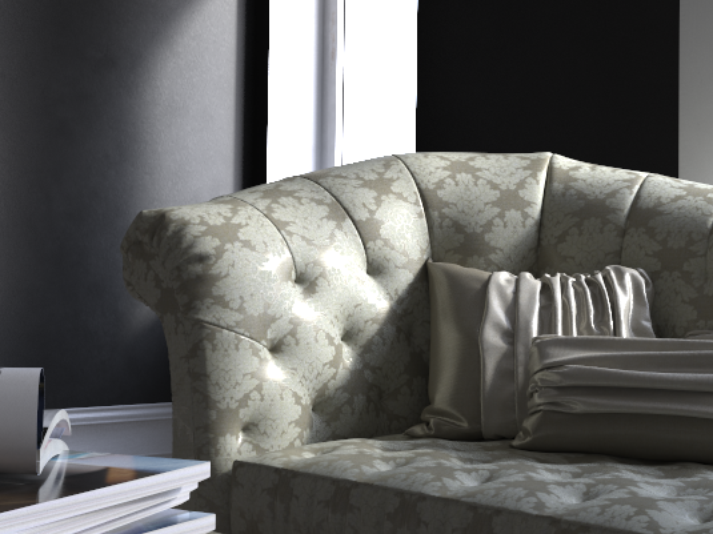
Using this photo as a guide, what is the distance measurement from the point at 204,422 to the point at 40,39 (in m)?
2.30

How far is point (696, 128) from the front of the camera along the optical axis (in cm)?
333

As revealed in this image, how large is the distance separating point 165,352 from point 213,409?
224 centimetres

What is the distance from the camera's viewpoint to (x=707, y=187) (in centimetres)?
287

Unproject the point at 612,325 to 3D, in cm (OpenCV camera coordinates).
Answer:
(55, 13, 257)

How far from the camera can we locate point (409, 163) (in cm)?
296

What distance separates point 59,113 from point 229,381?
7.14ft

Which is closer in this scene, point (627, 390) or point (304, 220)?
point (627, 390)

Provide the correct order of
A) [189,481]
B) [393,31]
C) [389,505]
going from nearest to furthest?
[189,481] → [389,505] → [393,31]

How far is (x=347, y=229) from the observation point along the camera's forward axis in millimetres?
2753

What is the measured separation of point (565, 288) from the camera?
265 cm

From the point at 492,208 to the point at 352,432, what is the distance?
2.17 ft

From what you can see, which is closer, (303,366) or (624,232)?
(303,366)

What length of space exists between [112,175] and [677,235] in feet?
7.85

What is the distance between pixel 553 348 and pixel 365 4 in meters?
2.88

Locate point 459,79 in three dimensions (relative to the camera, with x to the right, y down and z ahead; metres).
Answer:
(0.36, -0.66, 4.14)

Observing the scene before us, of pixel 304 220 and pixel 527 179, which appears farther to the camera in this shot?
pixel 527 179

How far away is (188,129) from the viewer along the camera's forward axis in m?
4.69

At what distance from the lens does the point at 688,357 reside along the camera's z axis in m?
2.26

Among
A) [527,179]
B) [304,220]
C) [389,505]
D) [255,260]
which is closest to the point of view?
[389,505]

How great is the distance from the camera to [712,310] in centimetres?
263

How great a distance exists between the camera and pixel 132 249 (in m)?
2.60

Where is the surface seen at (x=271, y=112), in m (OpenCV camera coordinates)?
(-0.35, -0.64, 4.88)
